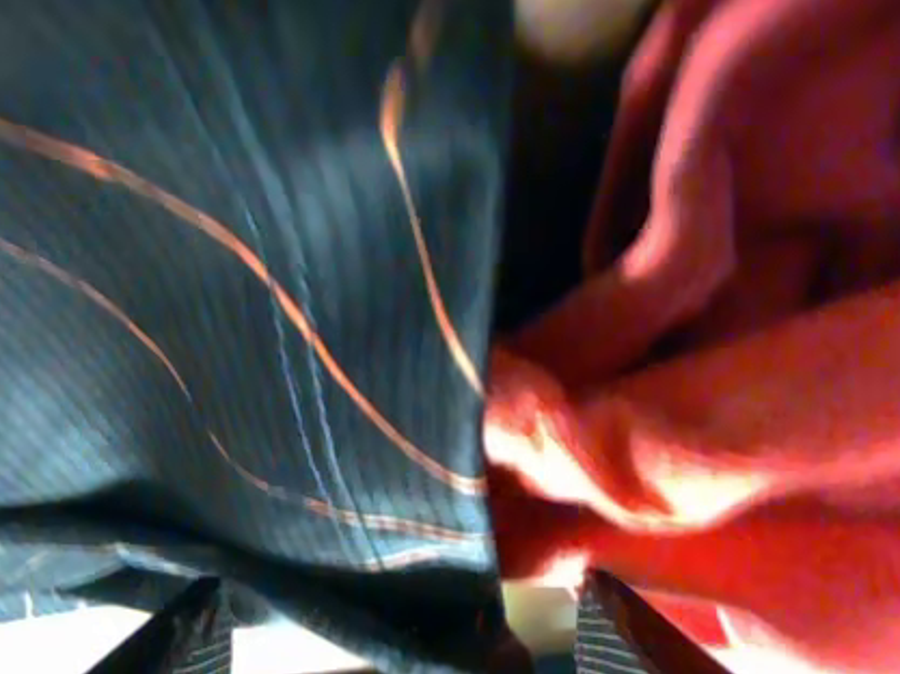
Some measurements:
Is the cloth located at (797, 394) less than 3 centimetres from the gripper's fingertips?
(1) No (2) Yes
(1)
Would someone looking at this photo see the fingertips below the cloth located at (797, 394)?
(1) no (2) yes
(2)
